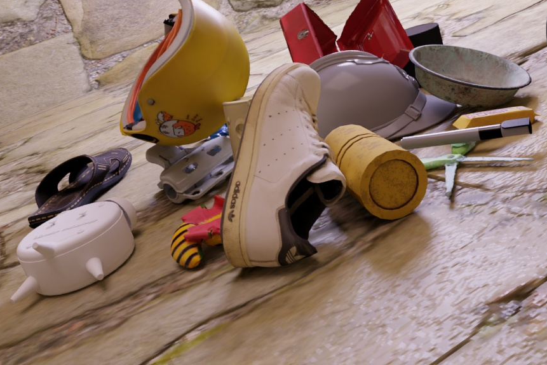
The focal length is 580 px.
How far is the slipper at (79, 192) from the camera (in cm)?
96.2
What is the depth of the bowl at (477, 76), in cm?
77.8
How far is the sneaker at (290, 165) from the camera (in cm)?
58.5
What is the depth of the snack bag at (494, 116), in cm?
67.2
